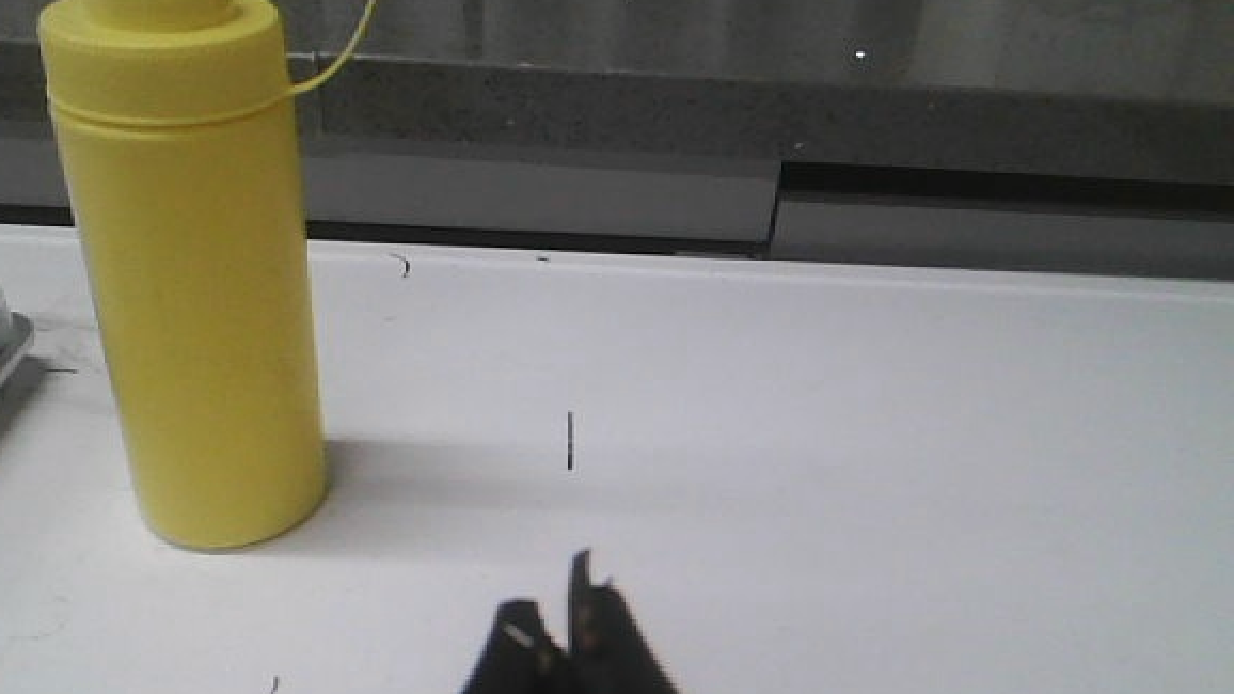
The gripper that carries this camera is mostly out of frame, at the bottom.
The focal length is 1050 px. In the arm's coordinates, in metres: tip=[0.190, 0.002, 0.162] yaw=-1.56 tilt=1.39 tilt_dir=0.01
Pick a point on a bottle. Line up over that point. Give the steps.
Bottle: at (163, 60)
Where the gripper would land: below the image
Offset right in the image: about -0.096 m
Offset up in the image: about 0.176 m
Image right, in the arm's axes = (cos(yaw), sin(yaw)) = (cos(-1.56), sin(-1.56)) = (0.011, -1.000)
Image up, in the arm's axes = (-sin(yaw), cos(yaw)) = (1.000, 0.011)
Move = offset right * image right + offset up * image up = -0.096 * (0.011, -1.000) + 0.176 * (1.000, 0.011) = (0.175, 0.098) m
Goal = tip + move = (0.190, 0.002) + (0.175, 0.098) = (0.365, 0.100) m
Distance to move = sqrt(0.175^2 + 0.098^2) = 0.201 m
Lined up to begin with (within 0.02 m)? 0.201 >= 0.02, so no
